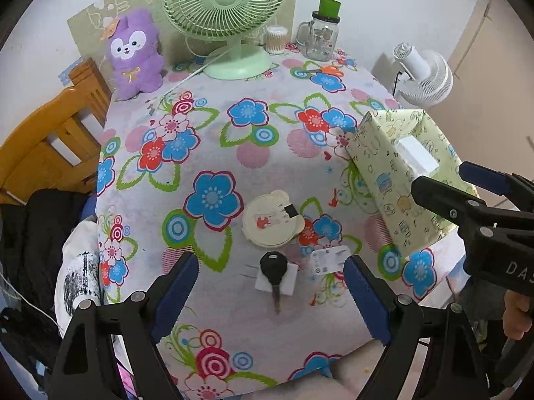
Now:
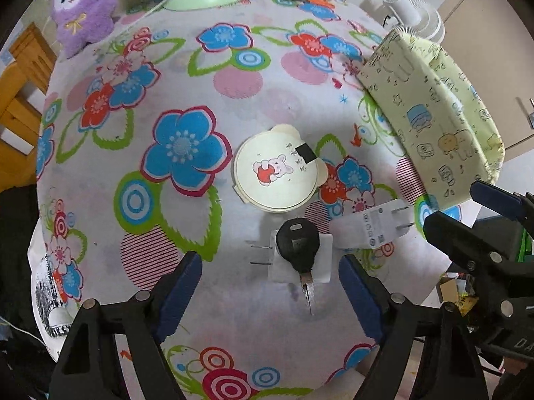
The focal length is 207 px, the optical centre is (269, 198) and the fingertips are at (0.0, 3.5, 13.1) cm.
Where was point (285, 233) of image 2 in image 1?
[265, 259]
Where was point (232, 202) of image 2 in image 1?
[239, 237]
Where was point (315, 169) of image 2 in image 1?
[295, 222]
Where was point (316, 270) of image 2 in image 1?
[283, 286]
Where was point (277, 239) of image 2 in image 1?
[261, 262]
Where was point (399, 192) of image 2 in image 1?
[365, 241]
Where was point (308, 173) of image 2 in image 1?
[290, 225]
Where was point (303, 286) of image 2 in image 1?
[274, 294]
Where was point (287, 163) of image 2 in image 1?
[277, 217]
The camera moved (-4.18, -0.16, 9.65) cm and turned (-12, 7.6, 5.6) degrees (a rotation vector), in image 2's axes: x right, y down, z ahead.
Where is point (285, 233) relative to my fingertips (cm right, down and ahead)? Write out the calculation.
In image 1: (265, 259)
Lens distortion: small
With the camera's turn undone = (265, 259) rotated by (12, -7.6, -5.6) degrees = (242, 216)
Disparity in x = 242 − 285 = -43 px
Pixels from centre = 242 − 269 = -27 px
Depth = (focal length × move right − pixels from centre × move ahead) / disparity = (207 × (-4.18) − (-27) × 9.65) / (-43) = (-865.26 − (-260.55)) / (-43) = -604.71 / (-43) = 14.1 cm
Right of the camera = (x − centre x) × depth / focal length = (285 − 269) × 14.1 / 207 = 1.1 cm
Down from the camera = (y − centre y) × depth / focal length = (233 − 198) × 14.1 / 207 = 2.4 cm
Offset = (right, down, depth) − fingertips = (1.1, 2.4, 14.1) − (0.0, 3.5, 13.1) = (1.1, -1.1, 1.0) cm
If I closed now, would that point be between the fingertips? maybe
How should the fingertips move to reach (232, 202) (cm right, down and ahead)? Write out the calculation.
In image 1: (239, 237)
Lens distortion: small
With the camera's turn undone = (239, 237) rotated by (12, -7.6, -5.6) degrees = (213, 198)
Disparity in x = 213 − 232 = -19 px
Pixels from centre = 213 − 269 = -56 px
Depth = (focal length × move right − pixels from centre × move ahead) / disparity = (207 × (-4.18) − (-56) × 9.65) / (-19) = (-865.26 − (-540.4)) / (-19) = -324.86 / (-19) = 17.1 cm
Right of the camera = (x − centre x) × depth / focal length = (232 − 269) × 17.1 / 207 = -3.1 cm
Down from the camera = (y − centre y) × depth / focal length = (202 − 198) × 17.1 / 207 = 0.3 cm
Offset = (right, down, depth) − fingertips = (-3.1, 0.3, 17.1) − (0.0, 3.5, 13.1) = (-3.1, -3.2, 4.0) cm
If I closed now, would that point be between the fingertips? no
